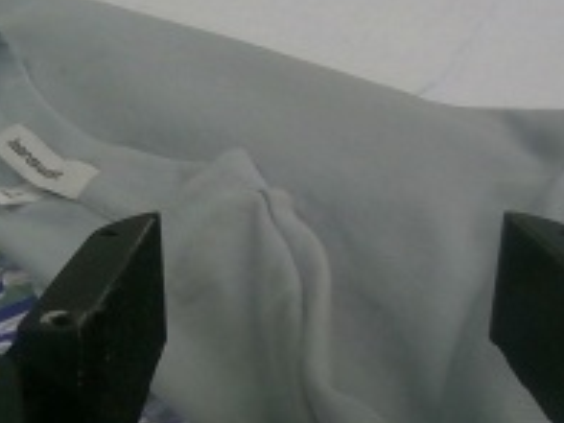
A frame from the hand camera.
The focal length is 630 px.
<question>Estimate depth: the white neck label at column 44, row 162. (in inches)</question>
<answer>8.7 in</answer>
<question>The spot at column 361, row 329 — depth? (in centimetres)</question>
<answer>16.1 cm</answer>
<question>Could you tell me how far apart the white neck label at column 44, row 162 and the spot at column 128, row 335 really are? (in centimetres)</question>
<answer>15.4 cm</answer>
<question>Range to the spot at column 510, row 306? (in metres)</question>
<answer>0.097 m</answer>
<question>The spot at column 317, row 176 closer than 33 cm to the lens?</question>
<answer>yep</answer>
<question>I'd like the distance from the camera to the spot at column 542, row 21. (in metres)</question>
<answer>0.253 m</answer>
